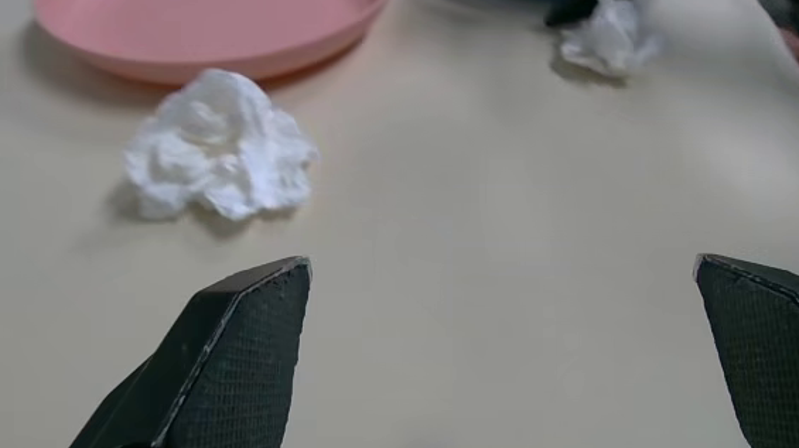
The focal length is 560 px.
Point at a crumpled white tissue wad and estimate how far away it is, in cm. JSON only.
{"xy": [221, 146], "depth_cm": 22.5}
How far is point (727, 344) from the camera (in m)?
0.091
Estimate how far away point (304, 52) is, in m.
0.275
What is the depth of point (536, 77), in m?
0.298
